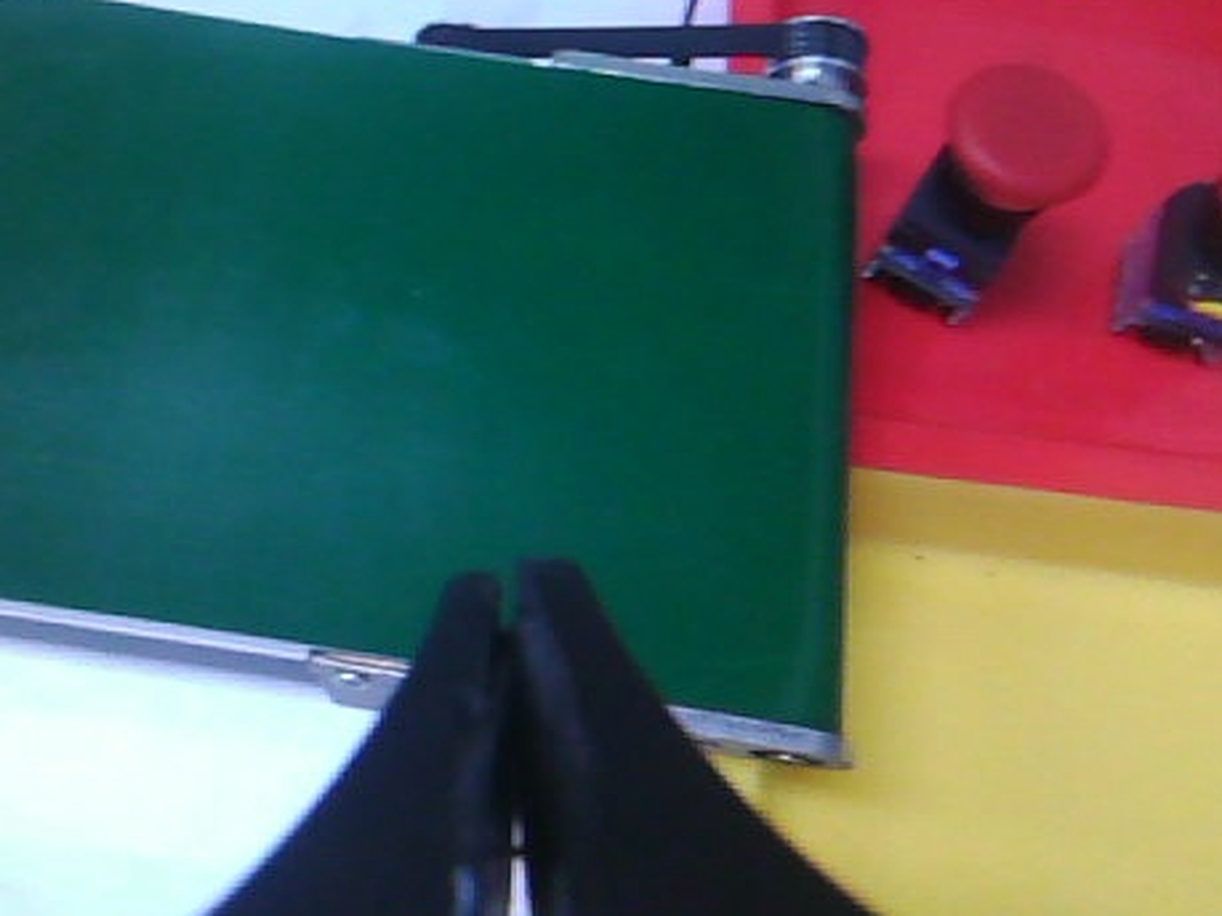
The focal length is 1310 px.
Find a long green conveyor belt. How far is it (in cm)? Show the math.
Position in the image: (70, 304)
Edge pixels: (207, 627), (291, 34)
Apparent size = √((291 − 207)² + (627 − 34)²) = 599 px
True size ≈ 14.3 cm
Distance = focal length × true size / apparent size = 1310 × 14.3 / 599 = 31.3 cm
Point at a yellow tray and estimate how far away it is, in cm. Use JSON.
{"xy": [1106, 784], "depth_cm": 33.0}
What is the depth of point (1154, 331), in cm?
36.6
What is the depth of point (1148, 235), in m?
0.36
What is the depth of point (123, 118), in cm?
31.2
